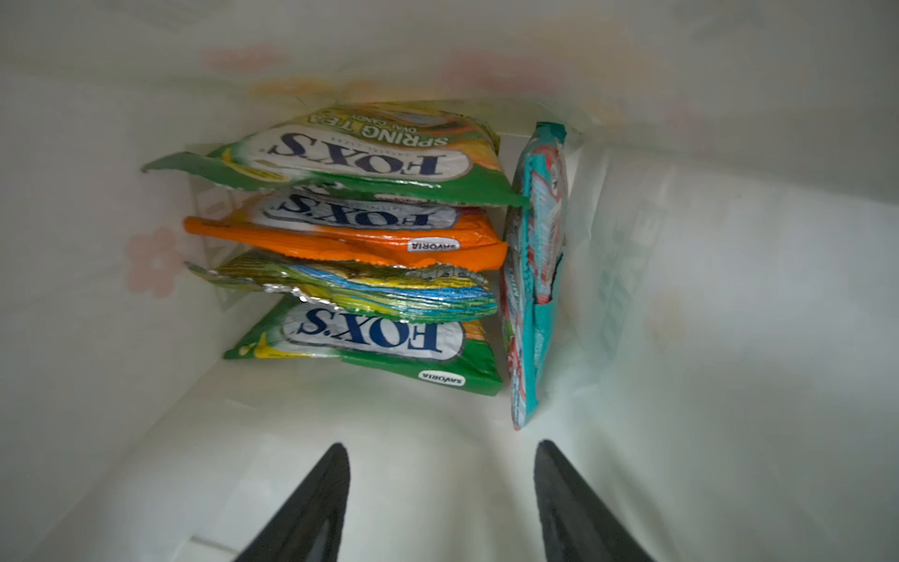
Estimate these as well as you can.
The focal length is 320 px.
1. If the gripper's shell got scuffed by the orange packet at 298,223, which side, left or right in the camera's view, would the scuff most likely be on?
left
2. To slide the orange packet at 298,223 away from the green packet at 441,354, which way do I push it, right or left, from the camera's view?
left
3. If the items were listed from top to bottom as they appear in the image, would the green packet at 441,354 come before the orange packet at 298,223?
no
4. If each object's y is its pixel distance from the top edge of the image, which is farther from zero, the green packet at 441,354 or the orange packet at 298,223?
the green packet
